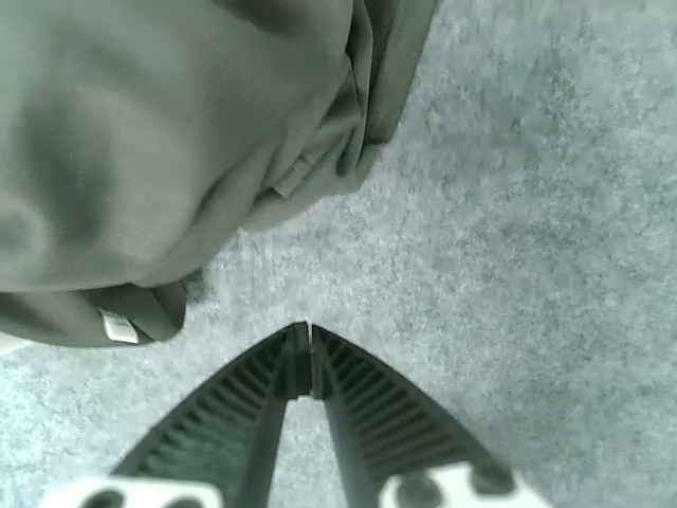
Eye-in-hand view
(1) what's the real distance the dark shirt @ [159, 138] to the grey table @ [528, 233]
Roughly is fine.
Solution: 0.18m
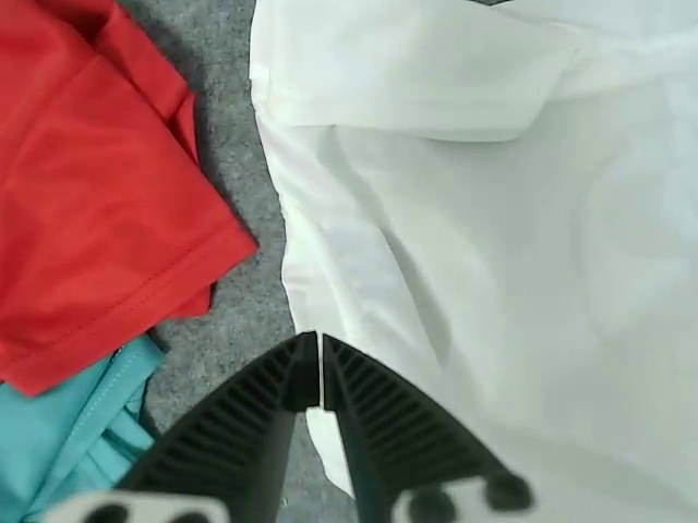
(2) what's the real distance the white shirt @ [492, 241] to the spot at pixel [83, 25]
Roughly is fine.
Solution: 0.19m
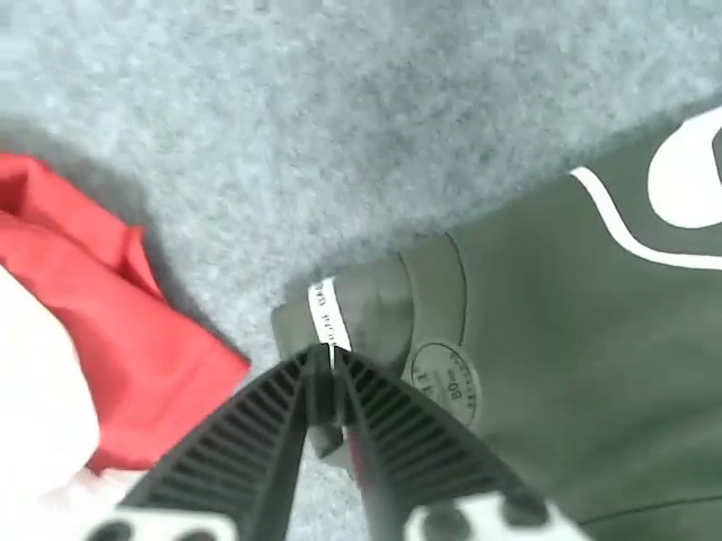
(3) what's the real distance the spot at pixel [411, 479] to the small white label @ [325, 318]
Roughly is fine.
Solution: 0.11m
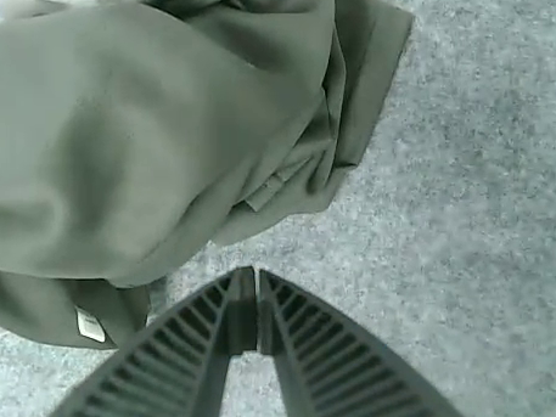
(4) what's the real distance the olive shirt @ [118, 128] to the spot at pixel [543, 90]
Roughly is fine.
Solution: 0.22m
